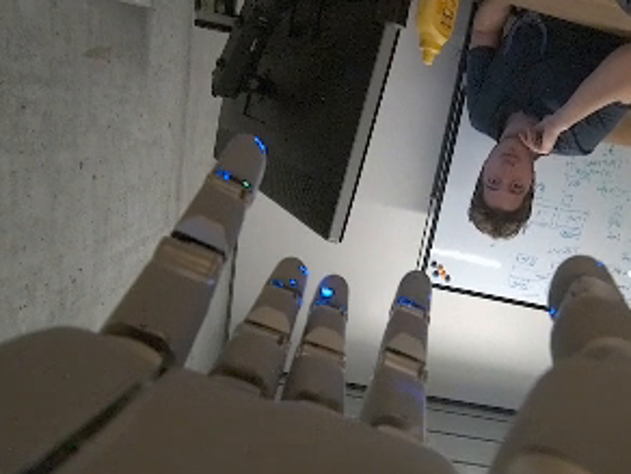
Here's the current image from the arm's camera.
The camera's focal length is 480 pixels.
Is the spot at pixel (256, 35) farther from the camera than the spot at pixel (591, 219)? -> No
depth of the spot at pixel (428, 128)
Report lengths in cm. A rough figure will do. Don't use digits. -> Two hundred nineteen centimetres
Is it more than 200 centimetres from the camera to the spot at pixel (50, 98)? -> No
